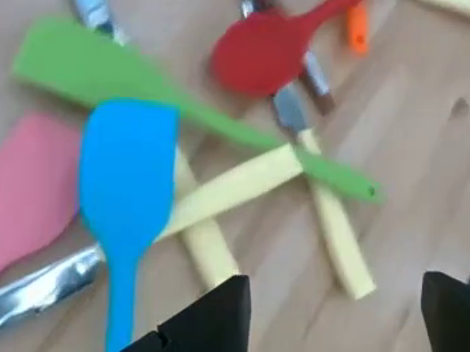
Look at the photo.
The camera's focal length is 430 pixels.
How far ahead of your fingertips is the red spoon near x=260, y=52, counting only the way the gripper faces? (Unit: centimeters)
Roughly 16 centimeters.
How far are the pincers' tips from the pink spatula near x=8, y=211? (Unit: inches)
Roughly 6 inches.
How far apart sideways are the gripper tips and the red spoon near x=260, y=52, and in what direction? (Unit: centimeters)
Left: 3 centimeters.
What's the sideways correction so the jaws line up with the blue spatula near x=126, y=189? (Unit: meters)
Left: 0.08 meters.
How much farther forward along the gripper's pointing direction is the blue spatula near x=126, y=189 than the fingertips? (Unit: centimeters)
Roughly 8 centimeters.
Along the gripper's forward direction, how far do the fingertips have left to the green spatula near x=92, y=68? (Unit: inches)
Roughly 4 inches.
